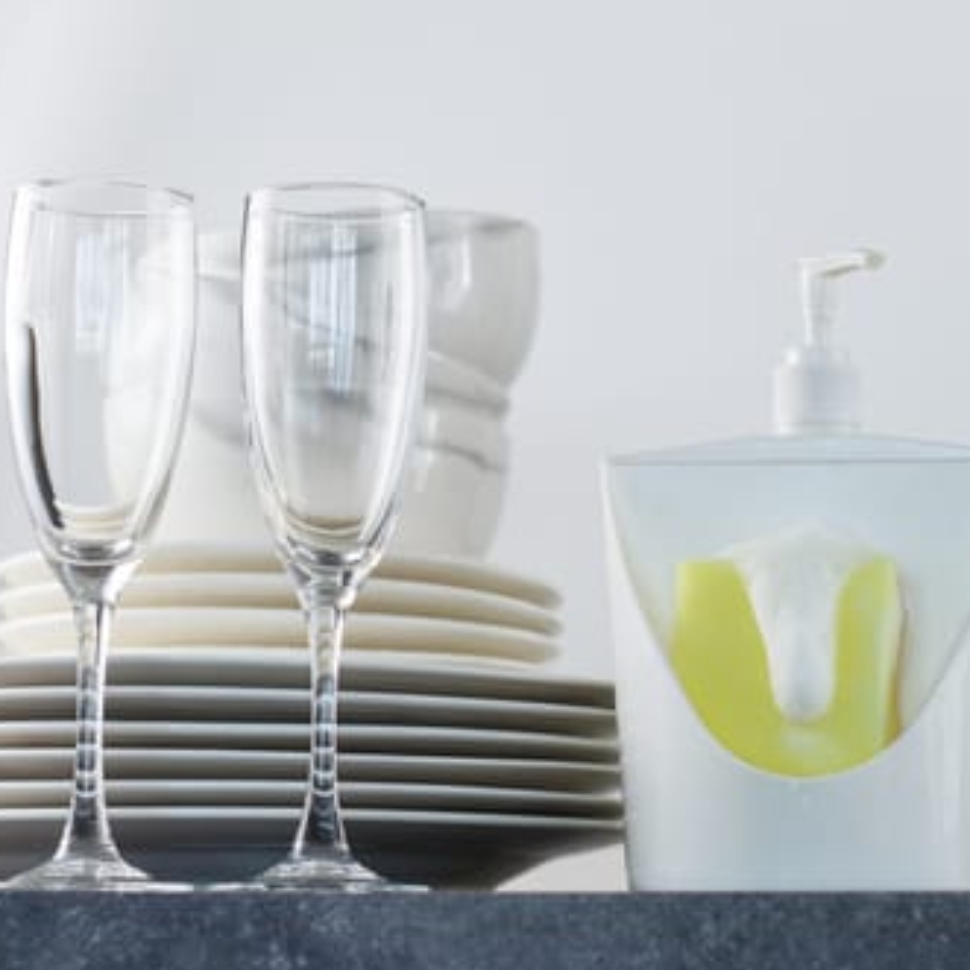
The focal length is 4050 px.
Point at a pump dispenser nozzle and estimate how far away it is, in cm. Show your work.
Location: (822, 358)
Edges: (807, 429), (836, 253)
Size in pixels = sqrt((836 - 807)**2 + (429 - 253)**2) = 178 px
Physical size ~ 5.6 cm
Distance = focal length * physical size / size in pixels = 4050 * 5.6 / 178 = 127.4 cm
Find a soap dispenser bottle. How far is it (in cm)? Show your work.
Location: (816, 643)
Edges: (810, 889), (827, 256)
Size in pixels = sqrt((827 - 810)**2 + (889 - 256)**2) = 633 px
Physical size ~ 19.1 cm
Distance = focal length * physical size / size in pixels = 4050 * 19.1 / 633 = 122.2 cm
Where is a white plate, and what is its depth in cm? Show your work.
Location: (268, 561)
Edges: (4, 561), (555, 590)
Size in pixels = sqrt((555 - 4)**2 + (590 - 561)**2) = 552 px
Physical size ~ 17.9 cm
Distance = focal length * physical size / size in pixels = 4050 * 17.9 / 552 = 131.3 cm
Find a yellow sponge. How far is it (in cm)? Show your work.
Location: (748, 687)
Edges: (672, 637), (895, 698)
Size in pixels = sqrt((895 - 672)**2 + (698 - 637)**2) = 231 px
Physical size ~ 7.0 cm
Distance = focal length * physical size / size in pixels = 4050 * 7.0 / 231 = 122.7 cm
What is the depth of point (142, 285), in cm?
120.8
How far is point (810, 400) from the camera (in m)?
1.273
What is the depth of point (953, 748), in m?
1.210
